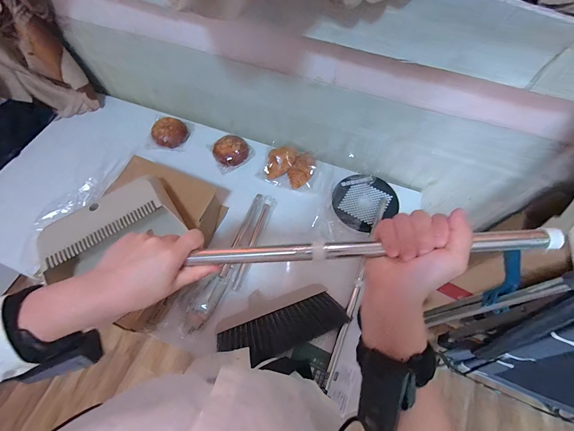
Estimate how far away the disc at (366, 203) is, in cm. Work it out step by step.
Edges: (331, 203), (399, 203)
Real size ≈ 18.8 cm
Apparent size = 399 - 331 = 68 px
Focal length ≈ 270 px
Distance from the camera = focal length * real size / apparent size = 270 * 18.8 / 68 = 74.6 cm
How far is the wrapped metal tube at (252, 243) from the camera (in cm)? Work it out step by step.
Edges: (272, 197), (235, 290)
Real size ≈ 25.7 cm
Apparent size = sqrt((272 - 235)^2 + (290 - 197)^2) = 100 px
Distance from the camera = focal length * real size / apparent size = 270 * 25.7 / 100 = 69.4 cm
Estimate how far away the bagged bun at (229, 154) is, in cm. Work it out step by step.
Edges: (215, 161), (247, 143)
Real size ≈ 11.1 cm
Apparent size = sqrt((247 - 215)^2 + (161 - 143)^2) = 37 px
Distance from the camera = focal length * real size / apparent size = 270 * 11.1 / 37 = 81.0 cm
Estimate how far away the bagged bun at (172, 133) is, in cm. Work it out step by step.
Edges: (149, 133), (191, 133)
Real size ≈ 13.1 cm
Apparent size = 191 - 149 = 42 px
Distance from the camera = focal length * real size / apparent size = 270 * 13.1 / 42 = 84.2 cm
